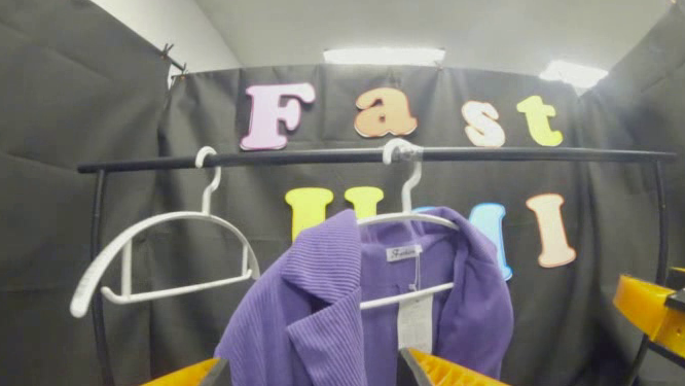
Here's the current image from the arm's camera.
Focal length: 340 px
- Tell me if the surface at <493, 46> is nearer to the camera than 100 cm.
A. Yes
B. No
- B
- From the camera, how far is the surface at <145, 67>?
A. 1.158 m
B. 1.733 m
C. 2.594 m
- A
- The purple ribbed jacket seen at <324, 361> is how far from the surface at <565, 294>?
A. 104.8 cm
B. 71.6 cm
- A
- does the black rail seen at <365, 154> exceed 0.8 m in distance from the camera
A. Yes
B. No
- B
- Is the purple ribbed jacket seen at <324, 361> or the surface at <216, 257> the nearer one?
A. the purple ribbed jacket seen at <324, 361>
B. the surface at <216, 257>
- A
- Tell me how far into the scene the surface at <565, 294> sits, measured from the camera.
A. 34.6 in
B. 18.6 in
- A
